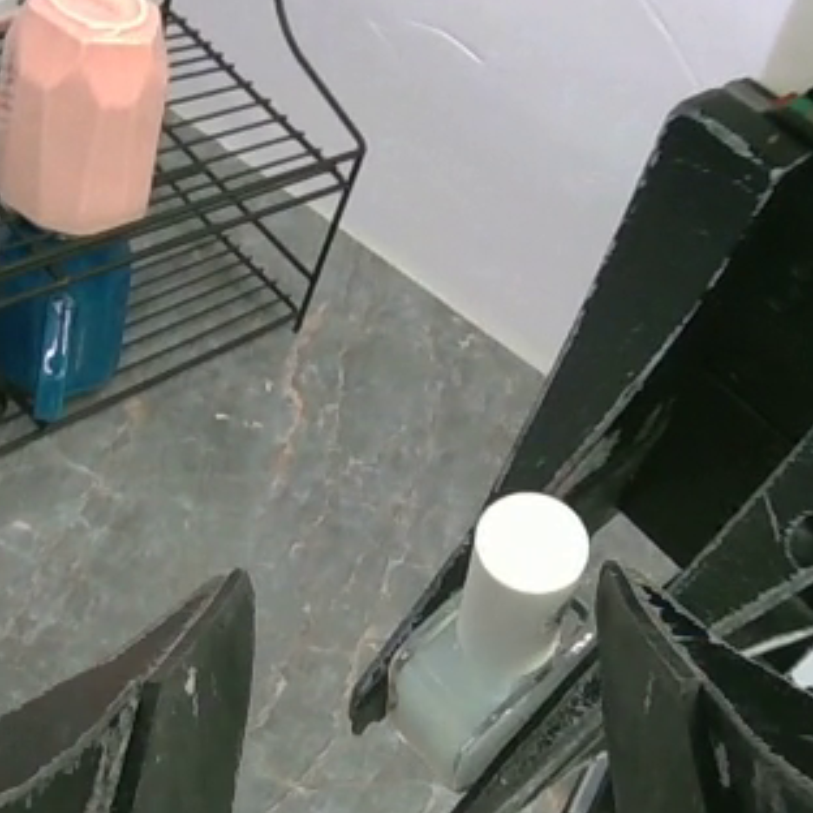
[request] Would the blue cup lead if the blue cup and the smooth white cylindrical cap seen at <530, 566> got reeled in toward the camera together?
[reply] no
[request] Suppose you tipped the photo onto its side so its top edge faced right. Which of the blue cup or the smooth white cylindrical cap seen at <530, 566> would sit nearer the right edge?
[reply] the blue cup
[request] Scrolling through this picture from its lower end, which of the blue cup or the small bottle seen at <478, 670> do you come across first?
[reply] the small bottle
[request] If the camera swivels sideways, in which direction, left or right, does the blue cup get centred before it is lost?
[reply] left
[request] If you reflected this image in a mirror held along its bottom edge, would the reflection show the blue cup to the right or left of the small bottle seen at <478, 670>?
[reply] left
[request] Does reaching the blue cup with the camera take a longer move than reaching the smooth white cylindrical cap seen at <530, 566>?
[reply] yes
